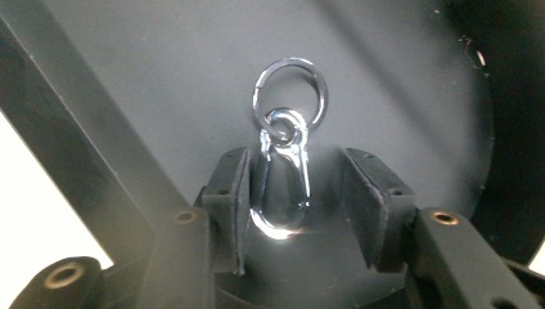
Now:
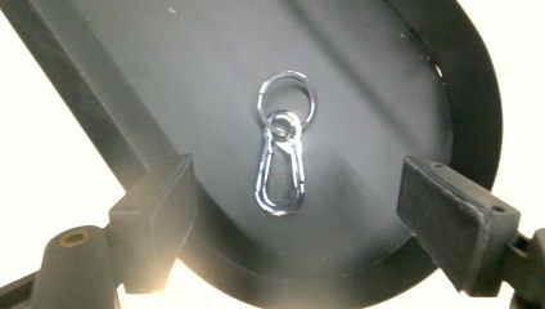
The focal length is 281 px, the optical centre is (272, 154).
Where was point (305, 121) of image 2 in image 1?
[312, 122]
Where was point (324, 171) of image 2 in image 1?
[335, 183]
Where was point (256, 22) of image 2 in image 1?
out of view
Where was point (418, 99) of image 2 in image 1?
[453, 95]
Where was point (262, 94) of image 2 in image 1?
[259, 88]
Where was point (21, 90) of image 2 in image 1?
out of view
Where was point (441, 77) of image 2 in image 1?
[484, 66]
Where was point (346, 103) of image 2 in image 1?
[364, 99]
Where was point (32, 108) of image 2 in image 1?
out of view
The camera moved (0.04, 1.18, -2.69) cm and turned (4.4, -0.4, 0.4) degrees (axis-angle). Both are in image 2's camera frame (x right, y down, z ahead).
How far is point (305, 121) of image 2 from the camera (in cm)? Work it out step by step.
Match in image 1: (312, 122)
Lens distortion: small
Corrected for the turn = (312, 122) rotated by (-4.4, 0.4, -0.4) degrees = (314, 143)
Shift in y = 143 - 121 = 22 px
Pixels from centre = 143 - 154 = -11 px
Depth = (focal length × move down - pixels from centre × move ahead) / shift = (281 × 1.18 - (-11) × (-2.69)) / 22 = (331.58 - 29.59) / 22 = 301.99 / 22 = 13.7 cm
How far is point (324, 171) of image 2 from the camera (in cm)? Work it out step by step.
Match in image 1: (335, 183)
Lens distortion: small
Corrected for the turn = (335, 183) rotated by (-4.4, 0.4, -0.4) degrees = (338, 205)
Shift in y = 205 - 171 = 34 px
Pixels from centre = 205 - 154 = 51 px
Depth = (focal length × move down - pixels from centre × move ahead) / shift = (281 × 1.18 - 51 × (-2.69)) / 34 = (331.58 - (-137.19)) / 34 = 468.77 / 34 = 13.8 cm
